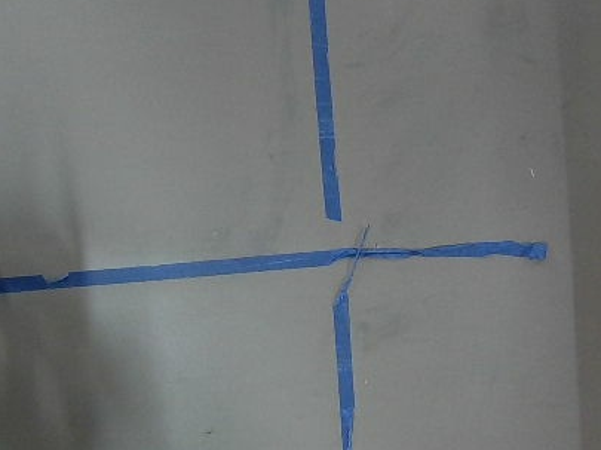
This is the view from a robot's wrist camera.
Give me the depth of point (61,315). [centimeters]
43.9 centimeters
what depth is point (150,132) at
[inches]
17.1 inches
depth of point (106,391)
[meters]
0.442 meters
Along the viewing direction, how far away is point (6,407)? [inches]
17.4 inches
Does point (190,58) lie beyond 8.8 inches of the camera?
yes
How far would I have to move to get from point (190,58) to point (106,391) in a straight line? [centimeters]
22.0 centimeters
